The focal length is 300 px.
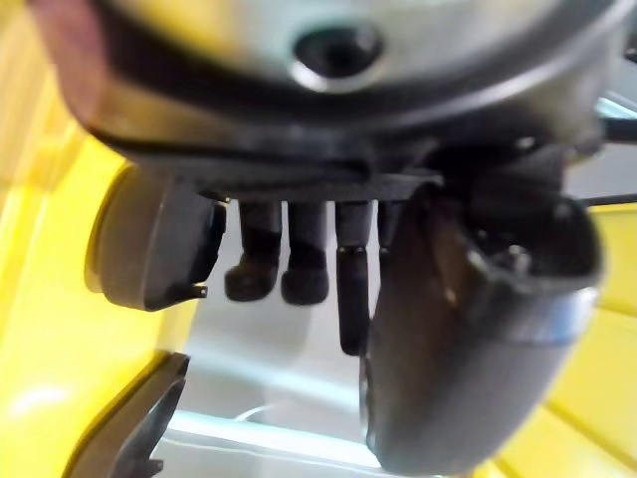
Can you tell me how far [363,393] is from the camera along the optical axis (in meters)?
0.088

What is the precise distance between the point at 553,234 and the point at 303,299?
0.106m

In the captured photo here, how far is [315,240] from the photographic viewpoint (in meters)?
0.133

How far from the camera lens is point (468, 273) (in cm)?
4.2

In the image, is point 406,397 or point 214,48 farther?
point 406,397

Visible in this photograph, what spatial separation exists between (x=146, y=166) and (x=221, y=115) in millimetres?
28

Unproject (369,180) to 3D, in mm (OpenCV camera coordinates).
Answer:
(8, -16, 64)

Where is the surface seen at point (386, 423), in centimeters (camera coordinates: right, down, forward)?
(1.3, 4.1, 7.3)

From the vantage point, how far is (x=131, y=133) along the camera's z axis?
0.051 meters

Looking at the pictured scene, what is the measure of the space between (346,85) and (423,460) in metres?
0.078

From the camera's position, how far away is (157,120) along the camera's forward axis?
0.048 meters

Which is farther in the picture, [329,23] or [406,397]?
[406,397]

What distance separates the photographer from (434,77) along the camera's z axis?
1.64 inches

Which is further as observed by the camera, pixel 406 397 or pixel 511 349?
pixel 406 397

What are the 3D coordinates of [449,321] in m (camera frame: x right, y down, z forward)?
(0.018, 0.010, 0.046)

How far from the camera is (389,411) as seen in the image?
0.070 m

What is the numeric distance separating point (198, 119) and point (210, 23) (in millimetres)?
13

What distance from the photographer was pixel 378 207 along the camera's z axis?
119 millimetres

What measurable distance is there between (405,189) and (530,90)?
0.033 m

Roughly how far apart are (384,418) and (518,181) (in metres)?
0.060

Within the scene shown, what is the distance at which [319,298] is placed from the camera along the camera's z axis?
0.153 meters
